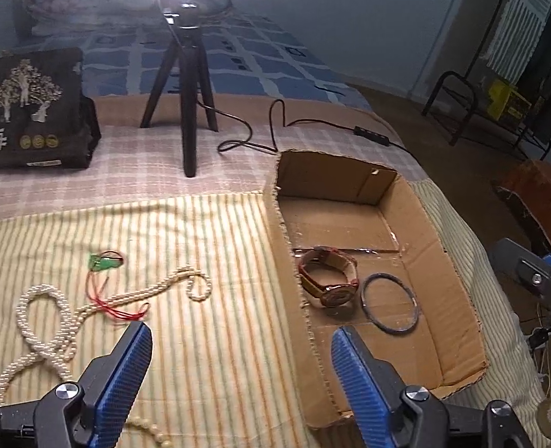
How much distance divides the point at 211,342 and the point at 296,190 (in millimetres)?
197

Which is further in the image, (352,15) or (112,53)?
(352,15)

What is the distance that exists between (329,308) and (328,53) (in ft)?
5.72

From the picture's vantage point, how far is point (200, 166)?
14.82 inches

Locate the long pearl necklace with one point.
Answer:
(42, 328)

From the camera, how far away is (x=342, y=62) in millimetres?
1697

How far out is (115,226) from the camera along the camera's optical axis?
280mm

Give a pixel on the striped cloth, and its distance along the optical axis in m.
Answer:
(212, 251), 0.292 m

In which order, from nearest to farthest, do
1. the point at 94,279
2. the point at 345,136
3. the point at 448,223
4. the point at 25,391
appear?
the point at 25,391
the point at 94,279
the point at 448,223
the point at 345,136

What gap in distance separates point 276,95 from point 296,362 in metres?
0.53

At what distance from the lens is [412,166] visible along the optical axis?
1.725ft

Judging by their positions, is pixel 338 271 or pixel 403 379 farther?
pixel 338 271

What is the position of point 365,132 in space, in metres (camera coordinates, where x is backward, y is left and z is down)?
(-0.546, -0.165, -0.167)

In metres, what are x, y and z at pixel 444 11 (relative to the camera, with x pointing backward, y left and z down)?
(-1.486, -1.138, -1.379)

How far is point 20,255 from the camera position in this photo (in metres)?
0.23

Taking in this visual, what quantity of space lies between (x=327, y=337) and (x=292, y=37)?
3.773ft

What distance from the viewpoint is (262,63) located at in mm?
745

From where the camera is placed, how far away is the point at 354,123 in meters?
0.58

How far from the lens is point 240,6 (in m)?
1.28
